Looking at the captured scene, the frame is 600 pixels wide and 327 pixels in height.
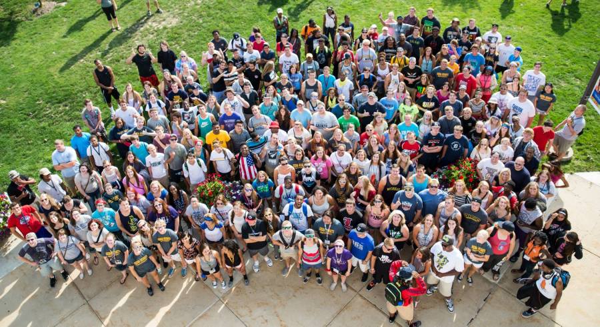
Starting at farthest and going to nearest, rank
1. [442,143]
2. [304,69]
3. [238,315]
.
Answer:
[304,69] → [442,143] → [238,315]

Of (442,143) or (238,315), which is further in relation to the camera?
(442,143)

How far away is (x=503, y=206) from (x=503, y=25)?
11.2 m

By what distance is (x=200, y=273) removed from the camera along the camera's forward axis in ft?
28.8

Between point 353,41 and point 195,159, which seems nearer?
point 195,159

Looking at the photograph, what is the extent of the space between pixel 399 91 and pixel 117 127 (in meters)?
7.40

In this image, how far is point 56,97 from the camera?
14602 mm

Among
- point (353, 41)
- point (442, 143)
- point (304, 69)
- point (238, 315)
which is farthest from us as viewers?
point (353, 41)

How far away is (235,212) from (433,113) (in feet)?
19.7

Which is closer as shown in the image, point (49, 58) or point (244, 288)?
point (244, 288)

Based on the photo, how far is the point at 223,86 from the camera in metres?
13.0

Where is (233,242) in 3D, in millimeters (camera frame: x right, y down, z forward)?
(-1288, 1534, 8305)

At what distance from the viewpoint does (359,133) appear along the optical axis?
36.2 feet

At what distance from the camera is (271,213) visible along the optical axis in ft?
27.7

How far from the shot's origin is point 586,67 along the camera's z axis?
14352 millimetres

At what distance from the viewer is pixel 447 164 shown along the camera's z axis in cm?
989

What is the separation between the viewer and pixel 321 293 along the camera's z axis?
8641 millimetres

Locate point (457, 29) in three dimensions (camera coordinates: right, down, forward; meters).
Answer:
(5.08, -4.35, 13.85)

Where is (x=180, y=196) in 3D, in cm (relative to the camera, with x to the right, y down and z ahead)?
(-262, 72, 936)

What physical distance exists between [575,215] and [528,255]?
8.68ft

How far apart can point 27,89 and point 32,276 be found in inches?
331

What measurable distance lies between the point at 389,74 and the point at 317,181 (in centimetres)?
445

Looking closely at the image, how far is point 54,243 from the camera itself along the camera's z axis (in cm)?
895
